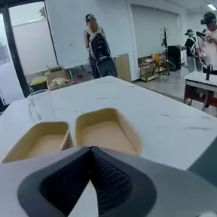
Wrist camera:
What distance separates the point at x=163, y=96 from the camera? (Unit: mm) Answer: About 415mm
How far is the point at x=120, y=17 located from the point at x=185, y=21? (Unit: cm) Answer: About 392.4cm
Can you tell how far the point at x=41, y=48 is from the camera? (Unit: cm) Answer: About 222.4cm
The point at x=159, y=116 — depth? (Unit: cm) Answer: About 32.2cm
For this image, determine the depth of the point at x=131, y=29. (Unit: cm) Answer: About 293.8cm
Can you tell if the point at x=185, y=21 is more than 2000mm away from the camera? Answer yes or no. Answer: Yes
